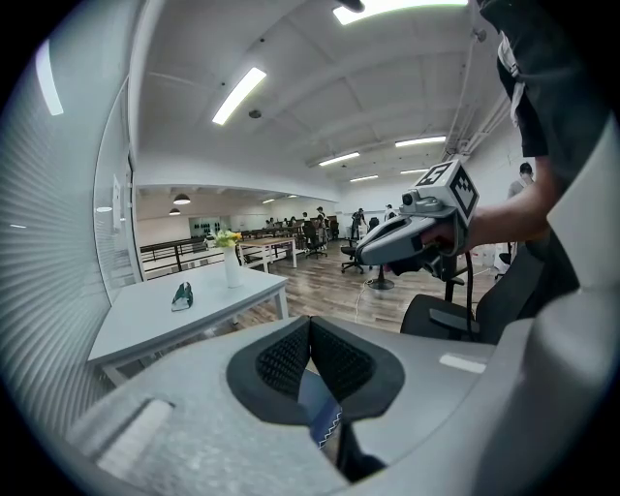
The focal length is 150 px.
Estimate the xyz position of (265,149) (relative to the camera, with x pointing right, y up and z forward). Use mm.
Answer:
(-1286, 2906, 3819)

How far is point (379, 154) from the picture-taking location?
451.9 centimetres

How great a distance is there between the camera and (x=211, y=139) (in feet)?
8.69

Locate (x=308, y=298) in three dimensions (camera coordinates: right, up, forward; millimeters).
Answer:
(-3, -786, 2093)

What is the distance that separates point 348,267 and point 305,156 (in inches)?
162.85

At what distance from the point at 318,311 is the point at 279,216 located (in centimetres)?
446.3

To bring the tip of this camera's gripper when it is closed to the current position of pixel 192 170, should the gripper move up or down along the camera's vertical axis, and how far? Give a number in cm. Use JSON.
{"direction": "up", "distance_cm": 172.6}

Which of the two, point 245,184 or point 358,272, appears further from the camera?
point 245,184

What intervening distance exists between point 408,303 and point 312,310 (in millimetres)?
1246

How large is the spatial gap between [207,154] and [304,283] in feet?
11.95

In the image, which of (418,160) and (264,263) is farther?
(418,160)

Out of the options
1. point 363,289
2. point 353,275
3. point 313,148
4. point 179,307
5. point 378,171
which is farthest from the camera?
point 378,171

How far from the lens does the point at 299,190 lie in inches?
196.11

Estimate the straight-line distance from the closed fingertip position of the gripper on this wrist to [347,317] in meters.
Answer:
1.71

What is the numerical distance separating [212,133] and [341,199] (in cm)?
526.9

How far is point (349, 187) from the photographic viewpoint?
19.724 feet

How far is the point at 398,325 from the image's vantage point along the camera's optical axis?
1.25m

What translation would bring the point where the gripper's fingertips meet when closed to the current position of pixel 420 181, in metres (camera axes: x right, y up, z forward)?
(0.169, 0.155, 0.075)

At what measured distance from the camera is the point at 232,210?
4848mm

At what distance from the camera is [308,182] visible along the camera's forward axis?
5265 millimetres

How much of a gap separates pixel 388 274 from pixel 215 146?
4.80 metres

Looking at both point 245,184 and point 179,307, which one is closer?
point 179,307

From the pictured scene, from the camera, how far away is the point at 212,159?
2773 mm

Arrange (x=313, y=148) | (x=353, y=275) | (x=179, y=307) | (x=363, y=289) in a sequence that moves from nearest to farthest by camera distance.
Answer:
(x=179, y=307) < (x=363, y=289) < (x=353, y=275) < (x=313, y=148)

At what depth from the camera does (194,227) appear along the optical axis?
4182 millimetres

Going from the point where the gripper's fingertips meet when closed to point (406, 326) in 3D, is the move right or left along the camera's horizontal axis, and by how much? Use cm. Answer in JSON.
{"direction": "right", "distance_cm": 54.9}

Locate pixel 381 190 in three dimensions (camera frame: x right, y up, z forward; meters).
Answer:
(3.013, 2.329, 5.485)
